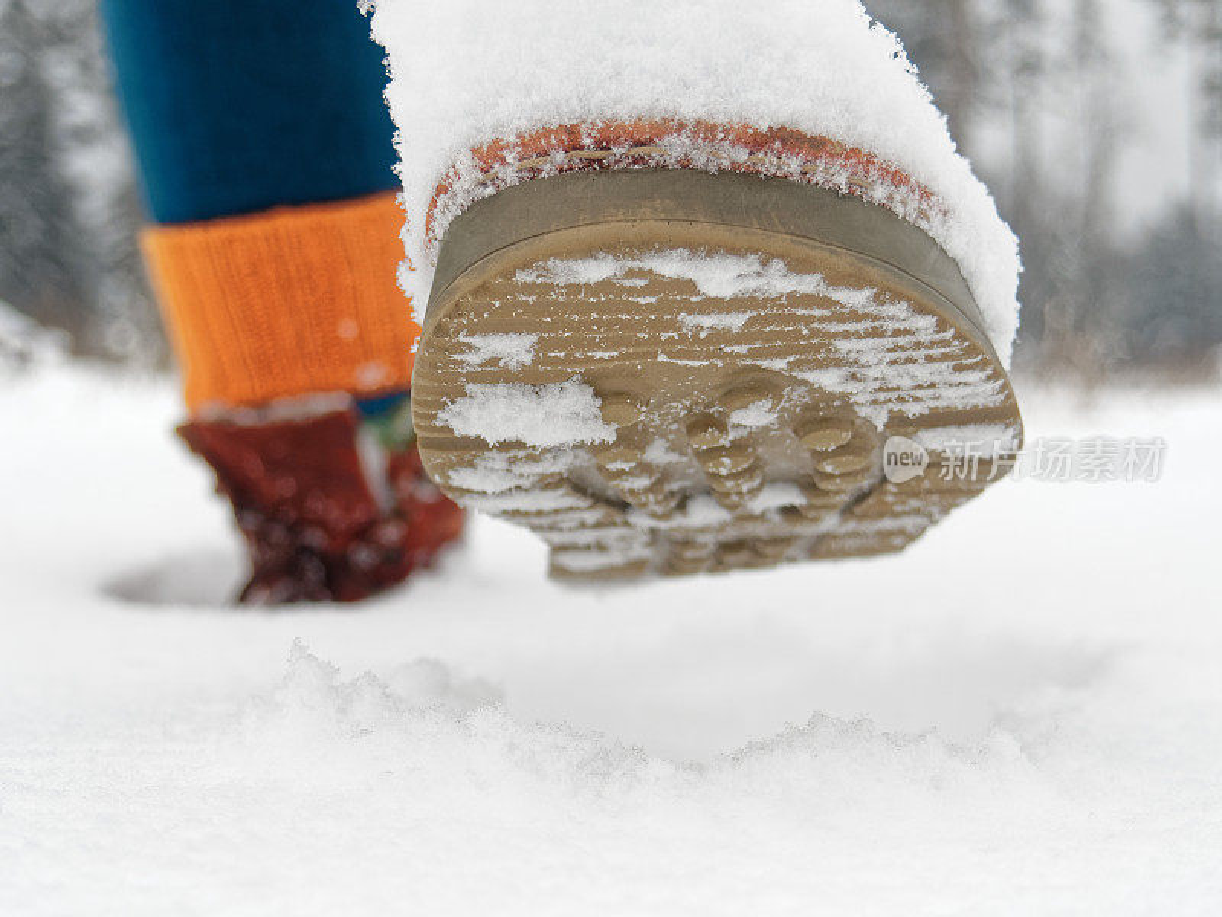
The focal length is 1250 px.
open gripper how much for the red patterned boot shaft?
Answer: 0.099 meters, roughly.
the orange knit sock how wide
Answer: Looks like 0.112 meters.
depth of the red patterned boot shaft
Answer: That's 0.614 meters.
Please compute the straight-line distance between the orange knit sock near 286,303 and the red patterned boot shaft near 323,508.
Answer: I'd say 0.105 meters.
